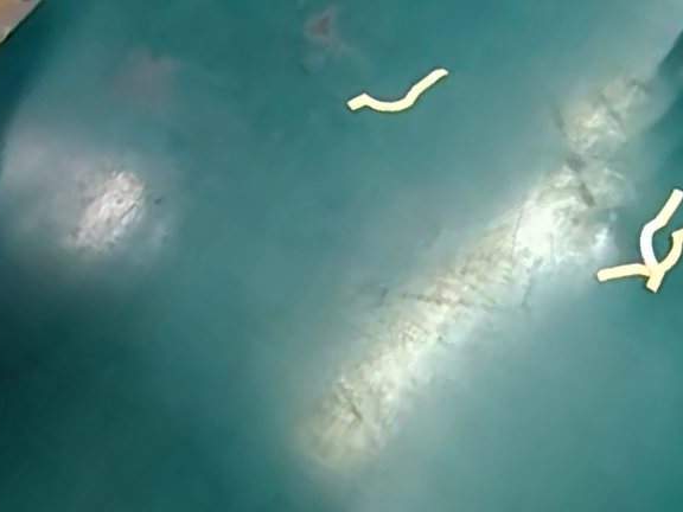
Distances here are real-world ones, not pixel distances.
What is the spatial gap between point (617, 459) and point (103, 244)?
0.18 metres

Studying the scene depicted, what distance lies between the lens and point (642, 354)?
255 mm

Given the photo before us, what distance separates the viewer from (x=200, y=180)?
264 millimetres

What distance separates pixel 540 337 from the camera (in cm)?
25.8

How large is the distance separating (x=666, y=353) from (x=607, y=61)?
0.11 metres

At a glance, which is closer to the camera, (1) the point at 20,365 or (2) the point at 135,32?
(1) the point at 20,365

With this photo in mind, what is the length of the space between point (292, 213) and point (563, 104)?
0.11 metres

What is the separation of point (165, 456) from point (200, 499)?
17mm

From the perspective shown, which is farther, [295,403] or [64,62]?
[64,62]

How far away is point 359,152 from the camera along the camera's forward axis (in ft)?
0.90

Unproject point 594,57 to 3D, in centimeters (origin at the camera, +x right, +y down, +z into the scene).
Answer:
(9.1, -7.2, 28.6)

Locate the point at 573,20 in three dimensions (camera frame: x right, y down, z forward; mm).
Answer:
(84, -86, 289)

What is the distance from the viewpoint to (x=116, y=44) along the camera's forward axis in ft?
0.90

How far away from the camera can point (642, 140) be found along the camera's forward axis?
0.28 m

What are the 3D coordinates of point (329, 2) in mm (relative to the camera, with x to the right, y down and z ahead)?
(-5, -92, 285)

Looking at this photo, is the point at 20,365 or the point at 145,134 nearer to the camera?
the point at 20,365

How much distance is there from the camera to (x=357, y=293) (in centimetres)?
25.5

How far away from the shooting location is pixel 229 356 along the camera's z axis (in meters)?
0.25

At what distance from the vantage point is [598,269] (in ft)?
0.87

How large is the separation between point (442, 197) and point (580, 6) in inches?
3.61

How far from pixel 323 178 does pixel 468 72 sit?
0.223ft
